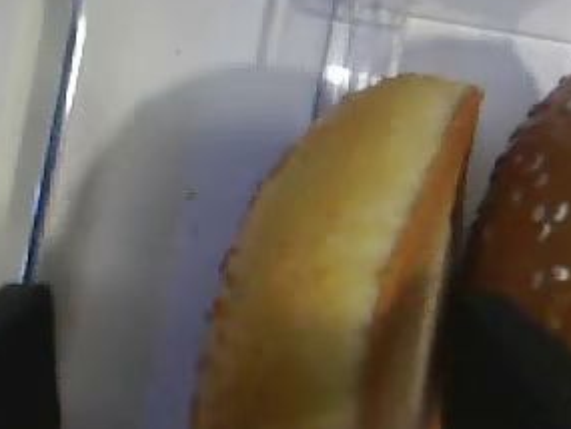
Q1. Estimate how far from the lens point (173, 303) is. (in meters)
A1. about 0.220 meters

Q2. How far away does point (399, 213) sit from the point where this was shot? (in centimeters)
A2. about 12.4 centimeters

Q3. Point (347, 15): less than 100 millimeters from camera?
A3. no

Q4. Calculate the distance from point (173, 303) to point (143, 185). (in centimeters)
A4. about 2.7 centimeters

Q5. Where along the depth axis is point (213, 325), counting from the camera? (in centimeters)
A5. about 13.5 centimeters

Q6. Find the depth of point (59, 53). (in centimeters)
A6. about 21.6 centimeters

